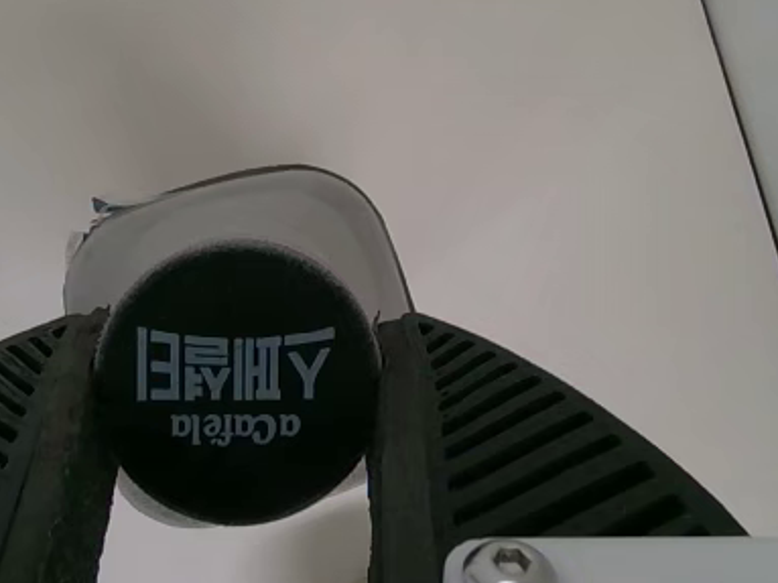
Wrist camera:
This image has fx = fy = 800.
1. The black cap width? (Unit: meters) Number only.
0.037
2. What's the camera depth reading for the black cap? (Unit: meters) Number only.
0.104
